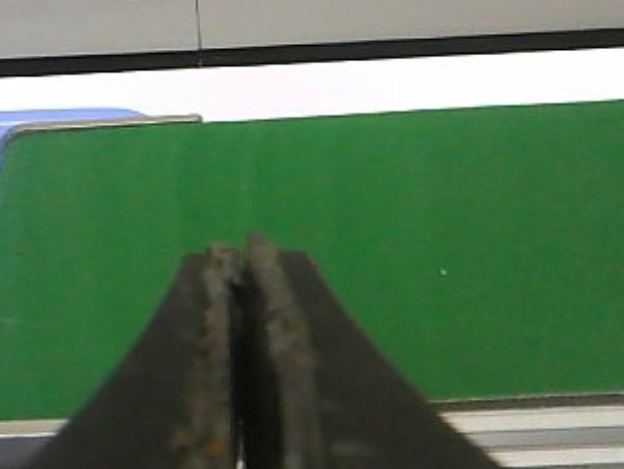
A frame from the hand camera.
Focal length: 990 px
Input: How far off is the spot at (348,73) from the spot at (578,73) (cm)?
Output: 12.3
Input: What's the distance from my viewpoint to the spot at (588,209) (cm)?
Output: 32.7
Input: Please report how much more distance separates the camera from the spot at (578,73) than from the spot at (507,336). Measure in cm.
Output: 26.0
